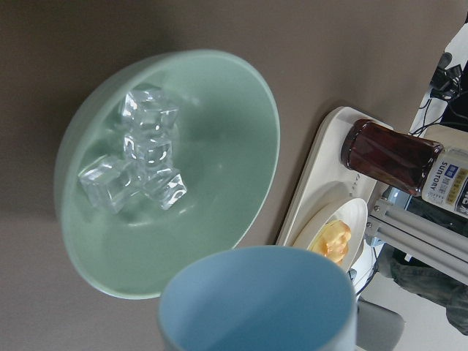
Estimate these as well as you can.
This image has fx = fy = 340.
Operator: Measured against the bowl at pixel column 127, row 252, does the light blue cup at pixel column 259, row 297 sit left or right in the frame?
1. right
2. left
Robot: 1. right
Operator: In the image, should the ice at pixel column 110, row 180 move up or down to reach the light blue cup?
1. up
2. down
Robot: 2. down
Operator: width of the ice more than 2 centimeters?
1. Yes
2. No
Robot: 1. Yes
